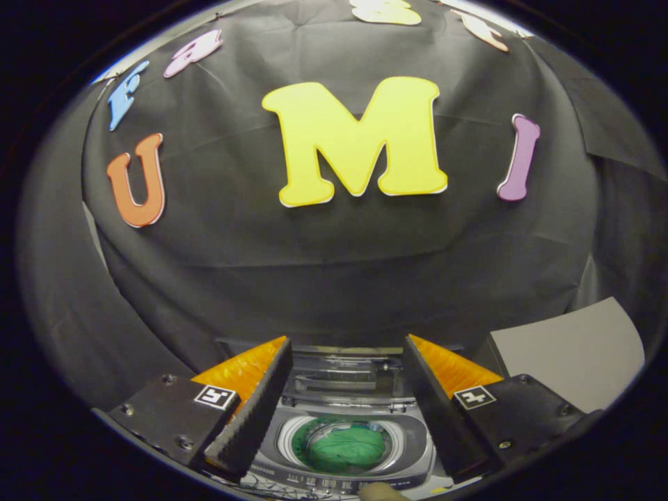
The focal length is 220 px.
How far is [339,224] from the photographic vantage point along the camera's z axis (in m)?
0.490

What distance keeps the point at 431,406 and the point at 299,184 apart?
1.491 ft

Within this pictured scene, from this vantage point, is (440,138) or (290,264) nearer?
(440,138)

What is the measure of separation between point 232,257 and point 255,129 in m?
0.364

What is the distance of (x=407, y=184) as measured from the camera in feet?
1.395

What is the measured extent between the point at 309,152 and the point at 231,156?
7.14 inches

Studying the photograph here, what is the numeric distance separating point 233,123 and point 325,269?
1.518ft

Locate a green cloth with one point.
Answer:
[345,449]

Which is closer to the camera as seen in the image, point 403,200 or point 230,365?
point 230,365

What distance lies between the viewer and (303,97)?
34.6 centimetres

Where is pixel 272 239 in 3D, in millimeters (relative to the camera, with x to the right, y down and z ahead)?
(-146, -29, 517)

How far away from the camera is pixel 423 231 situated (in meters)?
0.490

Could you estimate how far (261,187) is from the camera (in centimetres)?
45.4

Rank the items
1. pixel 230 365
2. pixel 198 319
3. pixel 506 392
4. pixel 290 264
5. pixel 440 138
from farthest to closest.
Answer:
pixel 198 319
pixel 290 264
pixel 440 138
pixel 230 365
pixel 506 392

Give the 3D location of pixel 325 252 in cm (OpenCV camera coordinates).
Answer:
(-1.9, 0.5, 52.8)

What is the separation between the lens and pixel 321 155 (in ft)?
1.355

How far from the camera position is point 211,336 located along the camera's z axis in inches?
28.96

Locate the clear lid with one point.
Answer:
[342, 376]

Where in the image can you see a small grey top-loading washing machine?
(411, 445)

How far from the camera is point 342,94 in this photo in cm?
34.1
